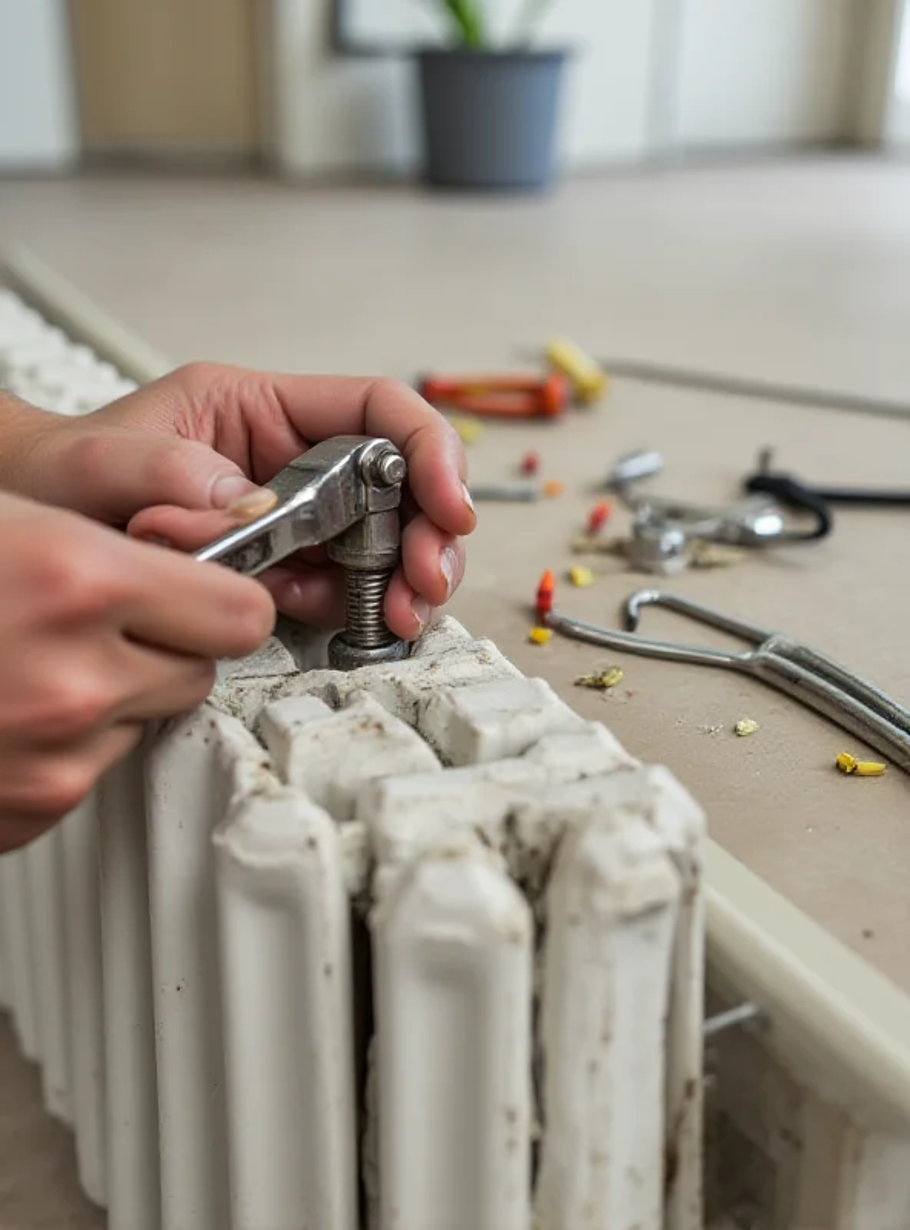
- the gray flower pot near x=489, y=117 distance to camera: 3.268 metres
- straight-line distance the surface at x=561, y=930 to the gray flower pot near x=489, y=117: 2.512 metres
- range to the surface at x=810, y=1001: 0.919 metres
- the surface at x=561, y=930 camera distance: 0.906 metres
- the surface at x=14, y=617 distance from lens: 0.930 metres
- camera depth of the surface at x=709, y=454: 1.673 metres
